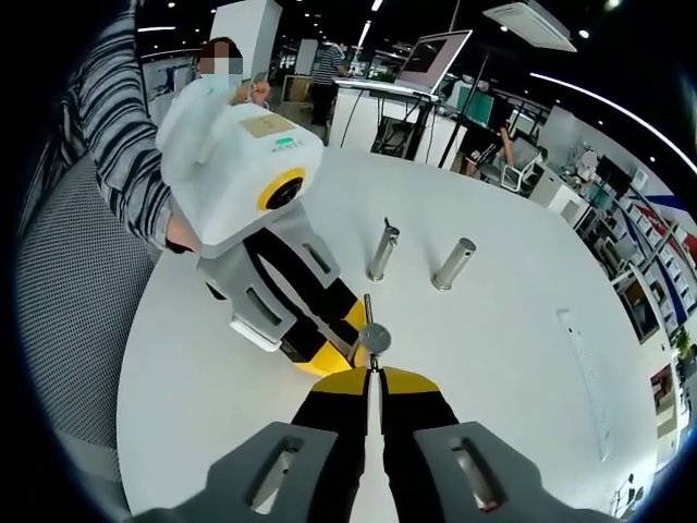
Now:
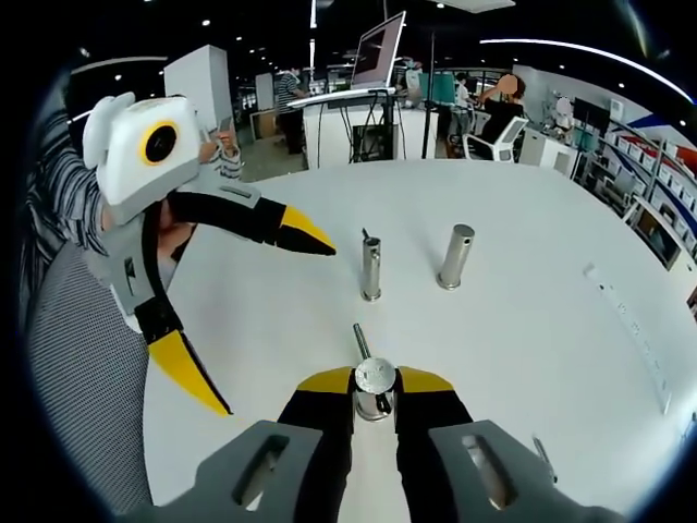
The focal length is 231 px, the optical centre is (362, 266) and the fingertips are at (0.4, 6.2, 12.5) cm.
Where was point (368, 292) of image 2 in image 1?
[373, 272]
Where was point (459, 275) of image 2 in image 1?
[451, 280]
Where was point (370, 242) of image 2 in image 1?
[391, 231]
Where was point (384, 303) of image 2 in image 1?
[385, 285]
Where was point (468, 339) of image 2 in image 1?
[447, 336]
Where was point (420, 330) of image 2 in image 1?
[410, 317]
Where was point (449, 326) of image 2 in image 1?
[434, 320]
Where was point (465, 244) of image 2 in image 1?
[465, 256]
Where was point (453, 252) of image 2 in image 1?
[452, 260]
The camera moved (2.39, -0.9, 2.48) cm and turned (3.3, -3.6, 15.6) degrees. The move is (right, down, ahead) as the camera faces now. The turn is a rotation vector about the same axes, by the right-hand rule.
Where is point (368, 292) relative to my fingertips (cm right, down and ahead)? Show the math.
In image 1: (373, 272)
Lens distortion: small
Corrected for the turn = (373, 272) rotated by (-3.3, 3.6, -15.6) degrees = (391, 280)
Parallax in x = 391 - 368 = 23 px
Pixels from centre = 391 - 362 = 29 px
Depth = (focal length * move right - pixels from centre * move ahead) / parallax = (231 * 2.39 - 29 * 2.48) / 23 = (552.09 - 71.92) / 23 = 480.17 / 23 = 20.9 cm
Right of the camera = (x - centre x) * depth / focal length = (368 - 362) * 20.9 / 231 = 0.5 cm
Down from the camera = (y - centre y) * depth / focal length = (292 - 266) * 20.9 / 231 = 2.4 cm
Offset = (right, down, depth) - fingertips = (0.5, 2.4, 20.9) - (0.4, 6.2, 12.5) = (0.1, -3.8, 8.4) cm
Between the fingers? no
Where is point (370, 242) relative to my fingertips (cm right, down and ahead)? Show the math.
In image 1: (391, 231)
Lens distortion: small
Corrected for the turn = (391, 231) rotated by (-3.3, 3.6, -15.6) degrees = (397, 236)
Parallax in x = 397 - 370 = 27 px
Pixels from centre = 397 - 362 = 35 px
Depth = (focal length * move right - pixels from centre * move ahead) / parallax = (231 * 2.39 - 35 * 2.48) / 27 = (552.09 - 86.8) / 27 = 465.29 / 27 = 17.2 cm
Right of the camera = (x - centre x) * depth / focal length = (370 - 362) * 17.2 / 231 = 0.6 cm
Down from the camera = (y - centre y) * depth / focal length = (242 - 266) * 17.2 / 231 = -1.8 cm
Offset = (right, down, depth) - fingertips = (0.6, -1.8, 17.2) - (0.4, 6.2, 12.5) = (0.2, -8.0, 4.7) cm
Between the fingers? no
